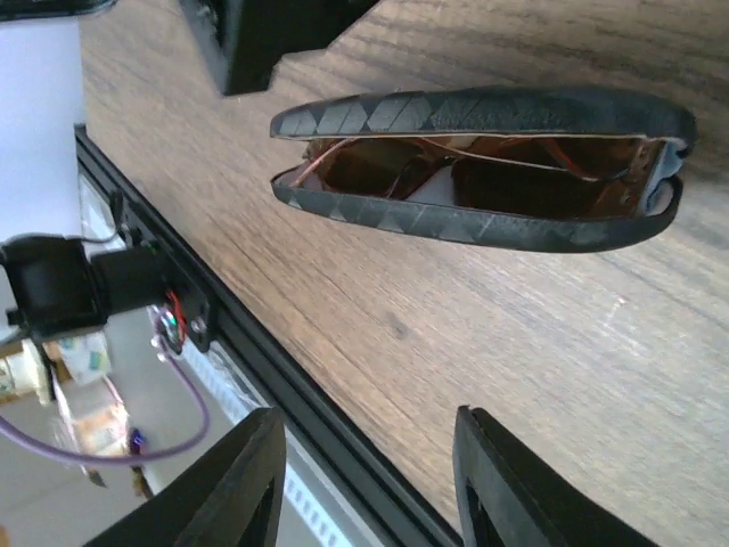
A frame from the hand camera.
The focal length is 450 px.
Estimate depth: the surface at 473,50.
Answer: 18.0 cm.
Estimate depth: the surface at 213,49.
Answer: 10.7 cm.
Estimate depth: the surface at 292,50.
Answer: 12.0 cm.
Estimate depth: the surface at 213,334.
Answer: 41.2 cm.
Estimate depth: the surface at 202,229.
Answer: 39.1 cm.
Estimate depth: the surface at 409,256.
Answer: 22.9 cm.
